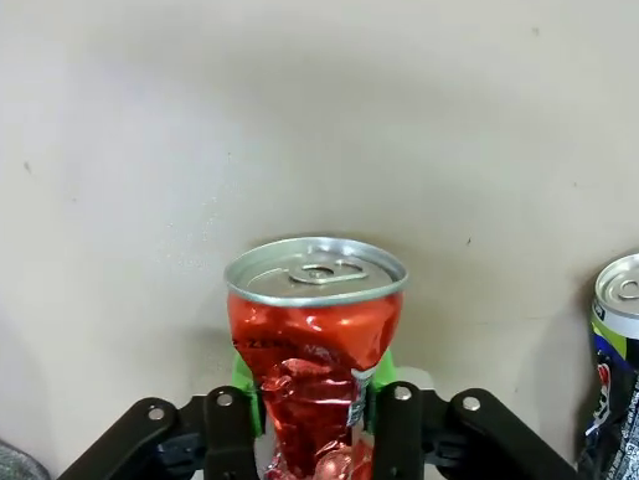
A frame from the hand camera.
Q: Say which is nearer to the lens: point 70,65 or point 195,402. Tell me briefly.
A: Point 195,402, by the look of it.
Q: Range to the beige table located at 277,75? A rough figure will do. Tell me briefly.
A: About 14 cm from the camera.
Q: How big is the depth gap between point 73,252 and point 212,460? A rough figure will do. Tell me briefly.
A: Roughly 7 cm farther from the camera.
